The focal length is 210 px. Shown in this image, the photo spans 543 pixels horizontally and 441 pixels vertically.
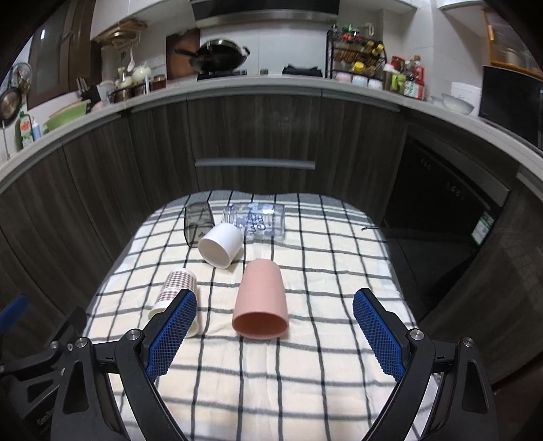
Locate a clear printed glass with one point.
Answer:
(258, 222)

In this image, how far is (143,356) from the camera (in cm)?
5.9

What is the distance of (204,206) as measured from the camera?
439mm

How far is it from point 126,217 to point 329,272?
109.4cm

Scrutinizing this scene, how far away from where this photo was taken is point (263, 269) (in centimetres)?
29.9

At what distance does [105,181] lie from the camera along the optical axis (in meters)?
0.735

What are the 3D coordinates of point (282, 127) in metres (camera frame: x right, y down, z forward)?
(0.034, -0.455, 0.826)

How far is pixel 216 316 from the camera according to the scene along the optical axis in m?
0.298

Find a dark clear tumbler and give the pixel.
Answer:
(197, 222)

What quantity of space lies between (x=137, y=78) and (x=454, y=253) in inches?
76.70

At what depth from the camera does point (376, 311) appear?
8.6cm

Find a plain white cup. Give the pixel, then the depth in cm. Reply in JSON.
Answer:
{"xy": [221, 246], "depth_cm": 33.6}

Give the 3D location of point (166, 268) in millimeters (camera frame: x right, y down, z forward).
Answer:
(-211, 69, 365)

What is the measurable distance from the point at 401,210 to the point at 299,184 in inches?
19.95

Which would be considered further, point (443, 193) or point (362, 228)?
point (443, 193)

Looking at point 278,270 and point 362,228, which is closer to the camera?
point 278,270

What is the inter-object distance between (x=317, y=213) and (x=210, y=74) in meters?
0.986

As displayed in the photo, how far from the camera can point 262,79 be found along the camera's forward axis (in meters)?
0.674

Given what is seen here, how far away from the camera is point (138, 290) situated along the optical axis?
1.042 ft

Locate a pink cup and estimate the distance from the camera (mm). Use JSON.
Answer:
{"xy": [261, 302], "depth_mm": 243}

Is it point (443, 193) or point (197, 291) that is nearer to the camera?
point (197, 291)
